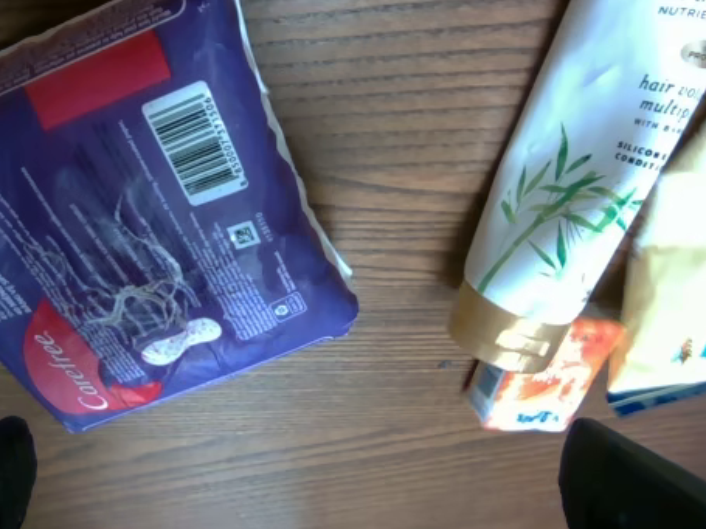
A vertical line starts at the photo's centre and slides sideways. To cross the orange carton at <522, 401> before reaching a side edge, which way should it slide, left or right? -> right
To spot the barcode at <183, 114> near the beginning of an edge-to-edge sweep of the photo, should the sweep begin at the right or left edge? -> left
